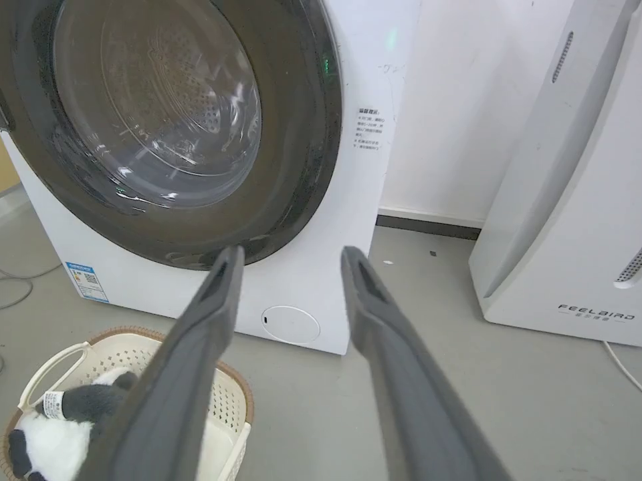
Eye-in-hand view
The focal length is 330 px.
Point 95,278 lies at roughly 64.2 centimeters from the camera.
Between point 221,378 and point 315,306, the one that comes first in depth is point 221,378.
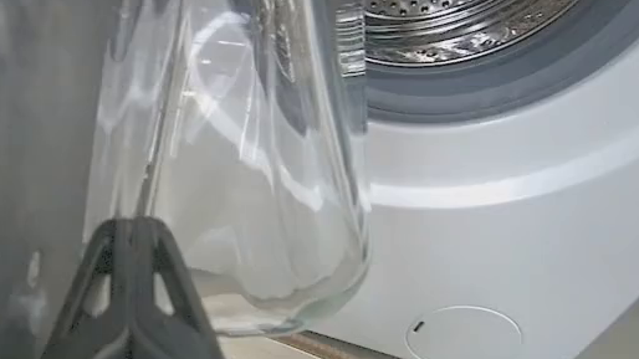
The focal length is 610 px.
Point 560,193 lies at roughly 59.3 centimeters from the camera.
